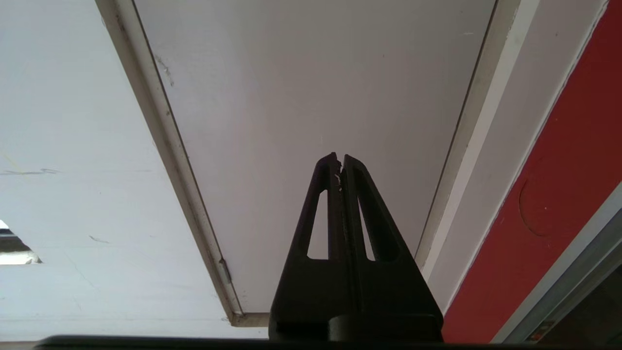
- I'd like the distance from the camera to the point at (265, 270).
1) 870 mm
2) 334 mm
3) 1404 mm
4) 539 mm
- 1)
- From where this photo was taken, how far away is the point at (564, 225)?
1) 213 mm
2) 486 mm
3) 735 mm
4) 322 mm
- 2)
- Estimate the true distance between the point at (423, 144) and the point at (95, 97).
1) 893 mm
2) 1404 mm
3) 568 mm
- 3)
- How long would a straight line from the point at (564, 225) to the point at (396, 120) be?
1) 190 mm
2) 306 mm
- 2)
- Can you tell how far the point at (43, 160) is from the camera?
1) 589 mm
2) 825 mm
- 1)
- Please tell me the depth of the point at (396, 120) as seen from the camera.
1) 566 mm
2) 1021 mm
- 1)
